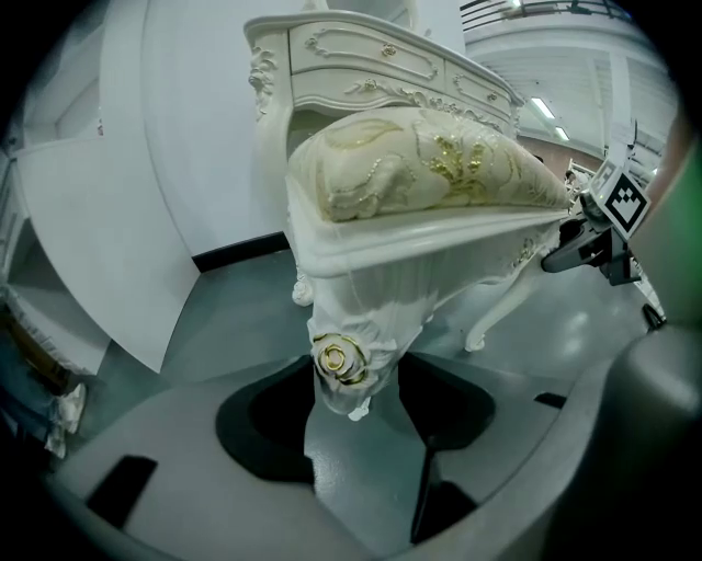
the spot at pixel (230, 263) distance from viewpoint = 75cm
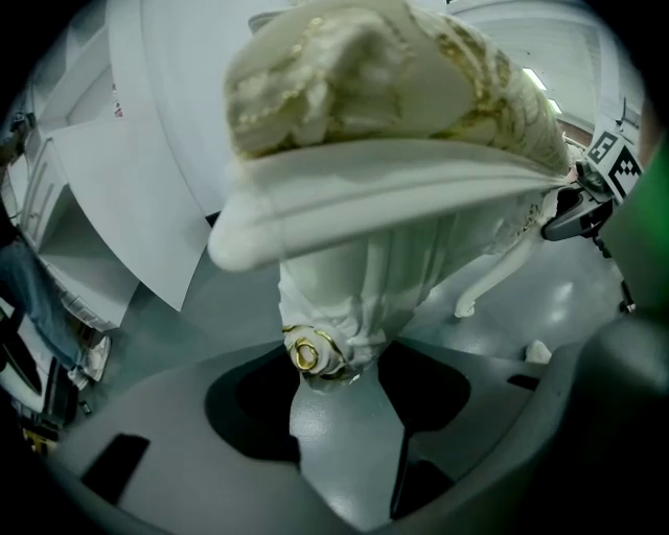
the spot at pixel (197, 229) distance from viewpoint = 64cm
